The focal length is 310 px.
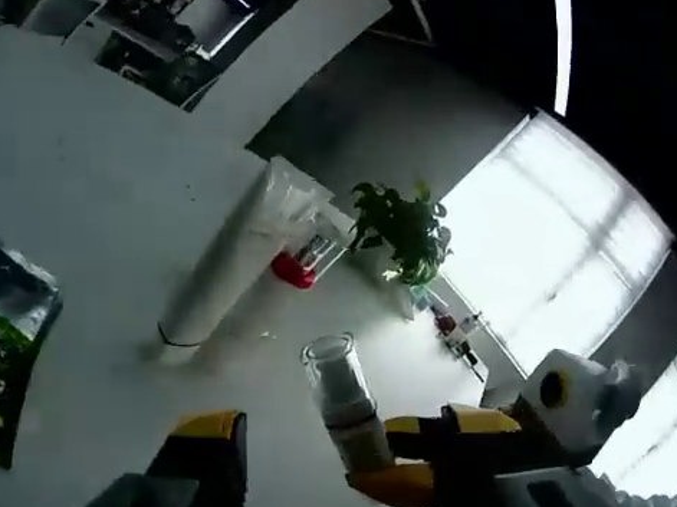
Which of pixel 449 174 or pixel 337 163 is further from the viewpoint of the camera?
pixel 337 163

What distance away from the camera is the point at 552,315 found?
1.841 meters

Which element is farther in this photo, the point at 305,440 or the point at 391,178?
the point at 391,178

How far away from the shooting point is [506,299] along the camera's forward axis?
206.3 cm

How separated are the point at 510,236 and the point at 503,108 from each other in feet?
4.163

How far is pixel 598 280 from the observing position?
5.546 ft

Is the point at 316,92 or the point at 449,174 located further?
the point at 316,92

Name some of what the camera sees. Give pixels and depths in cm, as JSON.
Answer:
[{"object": "tube", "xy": [224, 279], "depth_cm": 18.1}, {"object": "potted plant", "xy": [400, 231], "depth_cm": 92.5}]

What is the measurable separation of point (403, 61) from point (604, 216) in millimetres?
2678

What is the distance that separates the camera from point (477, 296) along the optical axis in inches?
86.17

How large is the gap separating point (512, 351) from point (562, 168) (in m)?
1.600

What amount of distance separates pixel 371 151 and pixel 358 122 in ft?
1.403

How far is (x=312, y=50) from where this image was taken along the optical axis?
94.35 inches

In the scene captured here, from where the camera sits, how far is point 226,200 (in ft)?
1.868

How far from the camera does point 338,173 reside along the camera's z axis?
2.967 metres

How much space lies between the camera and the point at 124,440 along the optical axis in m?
0.130

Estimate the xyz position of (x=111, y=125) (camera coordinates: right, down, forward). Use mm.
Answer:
(-412, -239, 399)

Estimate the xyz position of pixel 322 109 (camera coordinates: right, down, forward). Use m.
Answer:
(-0.191, -1.681, 3.265)
